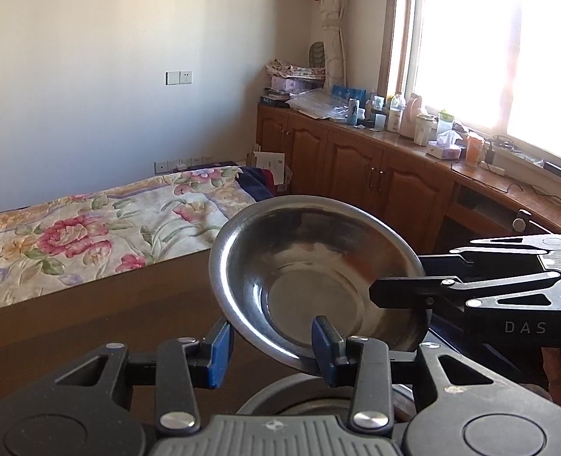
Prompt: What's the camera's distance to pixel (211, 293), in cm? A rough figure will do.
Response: 40 cm, roughly.

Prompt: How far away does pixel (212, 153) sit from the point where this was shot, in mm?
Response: It's roughly 2221 mm from the lens.

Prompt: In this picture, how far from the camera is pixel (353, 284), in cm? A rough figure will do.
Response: Depth: 22 cm.

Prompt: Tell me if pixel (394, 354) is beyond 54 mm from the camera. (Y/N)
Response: Y

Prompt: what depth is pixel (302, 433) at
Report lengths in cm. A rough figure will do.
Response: Estimated at 6 cm.

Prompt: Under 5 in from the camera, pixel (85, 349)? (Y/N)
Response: N

